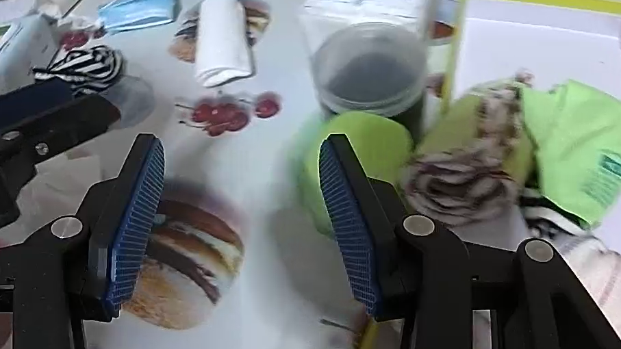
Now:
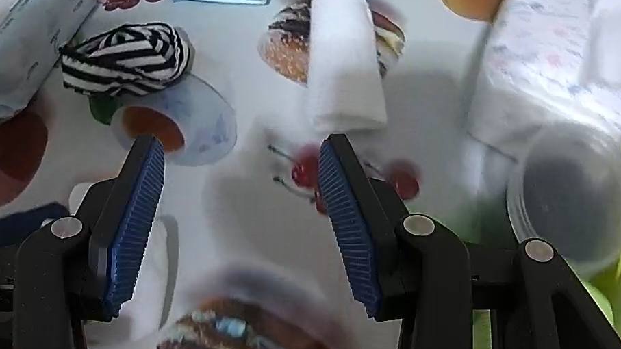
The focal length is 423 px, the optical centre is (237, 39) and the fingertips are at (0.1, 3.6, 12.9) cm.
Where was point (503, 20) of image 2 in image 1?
out of view
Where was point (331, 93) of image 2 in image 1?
[210, 60]
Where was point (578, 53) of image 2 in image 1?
out of view
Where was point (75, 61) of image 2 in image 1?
[44, 74]
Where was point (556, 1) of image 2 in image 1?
out of view
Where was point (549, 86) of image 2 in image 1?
[339, 6]
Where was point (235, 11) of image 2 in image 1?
[153, 31]
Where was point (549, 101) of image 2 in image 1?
[341, 16]
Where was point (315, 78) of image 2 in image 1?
[199, 54]
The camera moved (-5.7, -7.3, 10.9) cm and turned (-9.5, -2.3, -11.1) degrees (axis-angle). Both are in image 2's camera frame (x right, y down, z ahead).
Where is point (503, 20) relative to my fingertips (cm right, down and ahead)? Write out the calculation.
Same point in image 1: out of view, so can't triangulate
Depth ~ 19.8 cm
Right of the camera ~ 14.6 cm
Down from the camera ~ -1.1 cm
From the fingertips = (right, down, depth) - fingertips = (14.6, -1.1, 19.8) - (0.1, 3.6, 12.9) = (14.5, -4.7, 6.9) cm
Would closing now pinch that exact spot? no
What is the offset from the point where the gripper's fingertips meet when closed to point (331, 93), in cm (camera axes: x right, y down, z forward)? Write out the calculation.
Same point in image 1: (210, 60)
Lens distortion: small
Without the rotation = (210, 60) rotated by (9.5, 2.3, 11.1) degrees = (230, -14)
Disparity in y = -14 - 93 = -107 px
Pixels from centre = -14 - 39 = -53 px
Depth = (focal length * move down - pixels from centre * move ahead) / disparity = (423 * (-7.3) - (-53) * 10.9) / (-107) = (-3087.9 - (-577.7)) / (-107) = -2510.2 / (-107) = 23.5 cm
Right of the camera = (x - centre x) * depth / focal length = (331 - 237) * 23.5 / 423 = 5.2 cm
Down from the camera = (y - centre y) * depth / focal length = (93 - 39) * 23.5 / 423 = 3.0 cm
From the fingertips = (right, down, depth) - fingertips = (5.2, 3.0, 23.5) - (0.1, 3.6, 12.9) = (5.1, -0.6, 10.6) cm
Would closing now pinch that exact spot? no
